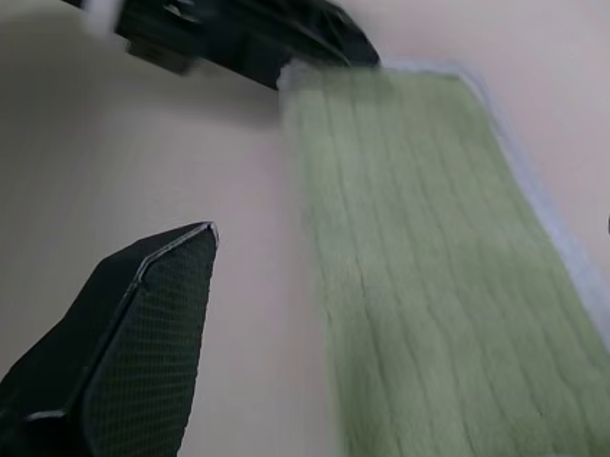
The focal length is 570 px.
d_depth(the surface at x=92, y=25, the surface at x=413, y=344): 41mm.
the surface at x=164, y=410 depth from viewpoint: 78mm.
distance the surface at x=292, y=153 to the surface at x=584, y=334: 134mm.
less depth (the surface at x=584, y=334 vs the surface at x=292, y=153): The surface at x=584, y=334.
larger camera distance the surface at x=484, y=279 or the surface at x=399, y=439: The surface at x=484, y=279.
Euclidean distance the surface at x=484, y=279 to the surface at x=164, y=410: 148mm.
